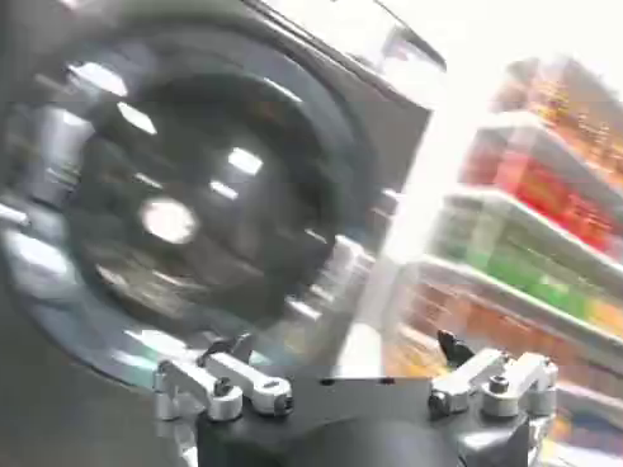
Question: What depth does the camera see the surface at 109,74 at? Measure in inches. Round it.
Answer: 24 in.

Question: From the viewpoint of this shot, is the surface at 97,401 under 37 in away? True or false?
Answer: True.

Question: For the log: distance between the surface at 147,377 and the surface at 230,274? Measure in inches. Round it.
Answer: 8 in.

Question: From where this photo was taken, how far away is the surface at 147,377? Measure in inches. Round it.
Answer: 27 in.

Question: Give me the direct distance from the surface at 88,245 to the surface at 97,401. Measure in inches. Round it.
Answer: 10 in.

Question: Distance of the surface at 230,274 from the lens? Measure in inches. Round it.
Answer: 29 in.

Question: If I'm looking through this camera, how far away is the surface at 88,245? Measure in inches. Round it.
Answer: 24 in.

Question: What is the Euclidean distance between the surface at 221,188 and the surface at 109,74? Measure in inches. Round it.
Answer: 9 in.

